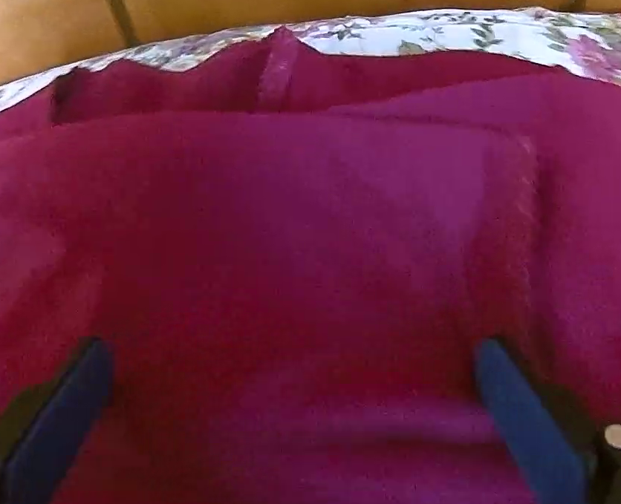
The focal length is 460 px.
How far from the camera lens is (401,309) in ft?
0.41

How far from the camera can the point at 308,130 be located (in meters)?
0.15

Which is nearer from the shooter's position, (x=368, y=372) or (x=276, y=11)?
(x=368, y=372)

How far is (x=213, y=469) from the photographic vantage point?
108mm

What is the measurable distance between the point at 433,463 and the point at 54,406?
9.0cm

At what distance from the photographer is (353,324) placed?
0.12 m

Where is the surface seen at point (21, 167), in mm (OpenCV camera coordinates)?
(-121, -34, 162)

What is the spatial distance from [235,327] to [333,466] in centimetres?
4.6

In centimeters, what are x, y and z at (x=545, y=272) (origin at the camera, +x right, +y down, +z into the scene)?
(7.2, 0.7, 12.7)

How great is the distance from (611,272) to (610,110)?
7.3cm

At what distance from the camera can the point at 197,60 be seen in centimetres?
25.4

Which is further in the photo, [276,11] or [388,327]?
[276,11]

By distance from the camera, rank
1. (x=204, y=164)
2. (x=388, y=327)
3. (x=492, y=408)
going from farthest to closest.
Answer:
1. (x=204, y=164)
2. (x=388, y=327)
3. (x=492, y=408)

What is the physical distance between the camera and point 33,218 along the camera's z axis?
150mm

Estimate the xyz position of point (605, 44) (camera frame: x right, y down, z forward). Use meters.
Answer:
(0.183, -0.122, 0.216)

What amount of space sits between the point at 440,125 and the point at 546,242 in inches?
2.06

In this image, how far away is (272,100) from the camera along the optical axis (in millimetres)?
183

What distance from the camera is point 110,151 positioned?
0.15 meters

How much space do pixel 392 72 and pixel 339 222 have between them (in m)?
0.09

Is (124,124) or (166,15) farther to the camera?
(166,15)

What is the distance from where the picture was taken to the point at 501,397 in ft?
0.32

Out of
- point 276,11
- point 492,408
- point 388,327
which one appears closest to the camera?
point 492,408

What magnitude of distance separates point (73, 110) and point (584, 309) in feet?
0.83
